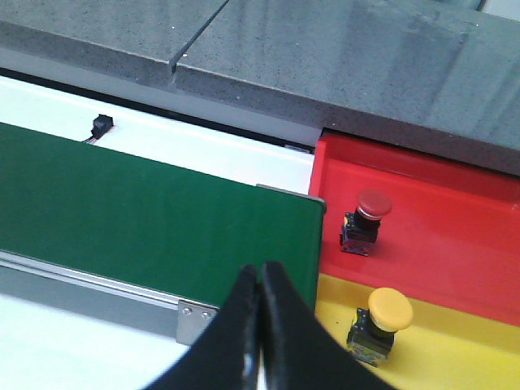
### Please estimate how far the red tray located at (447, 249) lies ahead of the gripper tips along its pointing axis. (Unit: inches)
Estimated 13.5in.

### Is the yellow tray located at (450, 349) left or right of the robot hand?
I'd say right.

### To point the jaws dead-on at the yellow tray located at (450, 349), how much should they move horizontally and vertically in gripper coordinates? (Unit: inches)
Shift 7.3in right and 8.7in down.

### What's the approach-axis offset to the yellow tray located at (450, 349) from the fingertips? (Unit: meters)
The yellow tray located at (450, 349): 0.220m.

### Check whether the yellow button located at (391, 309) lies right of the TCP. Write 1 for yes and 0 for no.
1

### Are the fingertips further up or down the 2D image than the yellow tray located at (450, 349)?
The fingertips are further up in the 2D image.

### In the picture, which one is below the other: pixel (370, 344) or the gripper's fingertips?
In the picture, pixel (370, 344) is below the gripper's fingertips.

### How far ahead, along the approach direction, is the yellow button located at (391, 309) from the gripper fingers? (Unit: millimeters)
Close to 181mm.

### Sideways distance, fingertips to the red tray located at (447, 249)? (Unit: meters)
Should be 0.229m right.

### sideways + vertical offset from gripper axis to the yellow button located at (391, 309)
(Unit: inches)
Shift 4.2in right and 5.6in down.

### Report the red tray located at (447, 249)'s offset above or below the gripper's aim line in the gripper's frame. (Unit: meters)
Move 0.178m down.

